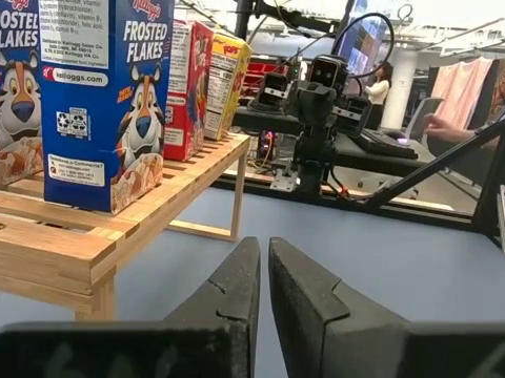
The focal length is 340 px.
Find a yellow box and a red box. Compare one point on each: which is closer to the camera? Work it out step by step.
Yellow box: at (231, 50), depth ~ 39.0 cm
Red box: at (192, 35), depth ~ 28.1 cm
Depths: 28.1 < 39.0
Closer: red box
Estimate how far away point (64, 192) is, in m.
0.182
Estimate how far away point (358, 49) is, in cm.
112.4
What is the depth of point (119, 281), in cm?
41.2
